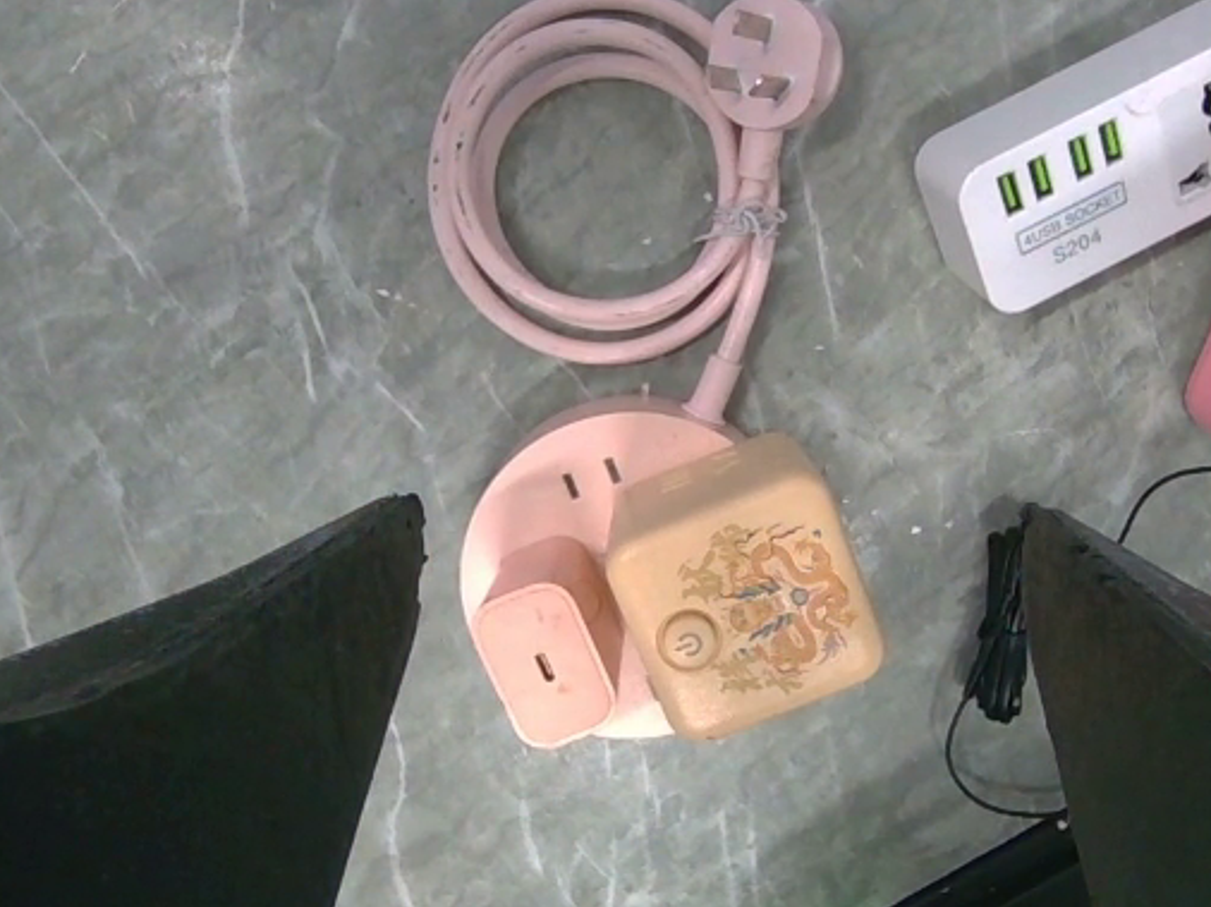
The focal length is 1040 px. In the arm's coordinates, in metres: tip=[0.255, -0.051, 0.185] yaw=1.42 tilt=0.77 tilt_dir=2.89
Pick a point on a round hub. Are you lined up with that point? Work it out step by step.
Round hub: at (563, 479)
Going straight down, the gripper lands at: (690, 394)
Offset right in the picture ≈ -0.036 m
Offset up in the picture ≈ -0.023 m
Picture right, in the arm's axes = (cos(yaw), sin(yaw)) = (cos(1.42), sin(1.42)) = (0.150, 0.989)
Picture up, in the arm's axes = (-sin(yaw), cos(yaw)) = (-0.989, 0.150)
Move = offset right · picture right + offset up · picture up = -0.036 · (0.150, 0.989) + (-0.023) · (-0.989, 0.150) = (0.017, -0.039) m
New position = tip + move = (0.255, -0.051) + (0.017, -0.039) = (0.272, -0.090) m
Length of the move = √(0.017² + (-0.039)²) = 0.043 m
Lined up (within 0.02 m)? 0.043 ≥ 0.02, so no
